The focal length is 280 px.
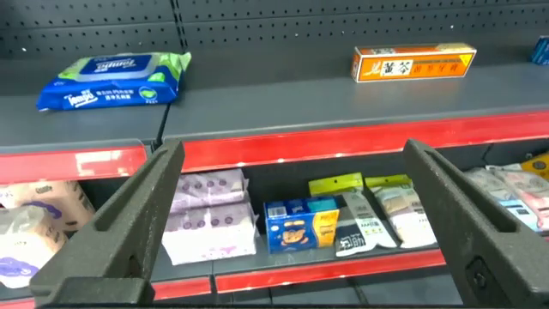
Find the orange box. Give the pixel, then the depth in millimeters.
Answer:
(414,63), 452 millimeters

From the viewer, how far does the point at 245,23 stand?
1.880ft

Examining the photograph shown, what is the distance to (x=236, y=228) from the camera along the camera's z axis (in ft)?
2.140

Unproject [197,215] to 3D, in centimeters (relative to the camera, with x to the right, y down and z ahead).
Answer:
(-19.2, 14.2, 69.6)

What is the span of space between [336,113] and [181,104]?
0.233 metres

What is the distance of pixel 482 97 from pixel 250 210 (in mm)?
507

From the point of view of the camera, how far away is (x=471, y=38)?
0.608m

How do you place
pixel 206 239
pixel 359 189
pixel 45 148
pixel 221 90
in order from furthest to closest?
pixel 359 189 → pixel 206 239 → pixel 221 90 → pixel 45 148

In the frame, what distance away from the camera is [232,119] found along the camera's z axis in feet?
1.293

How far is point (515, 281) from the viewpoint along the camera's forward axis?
2.67 inches

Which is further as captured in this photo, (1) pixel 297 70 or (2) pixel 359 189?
(2) pixel 359 189

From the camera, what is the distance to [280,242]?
0.664 m

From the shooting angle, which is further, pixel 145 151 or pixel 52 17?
pixel 52 17

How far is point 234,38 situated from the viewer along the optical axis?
23.18 inches

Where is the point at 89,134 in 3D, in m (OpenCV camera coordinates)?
(-0.252, -0.032, 0.379)

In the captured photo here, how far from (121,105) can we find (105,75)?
47mm

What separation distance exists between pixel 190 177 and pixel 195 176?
0.46 inches

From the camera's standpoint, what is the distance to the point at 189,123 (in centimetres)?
39.2
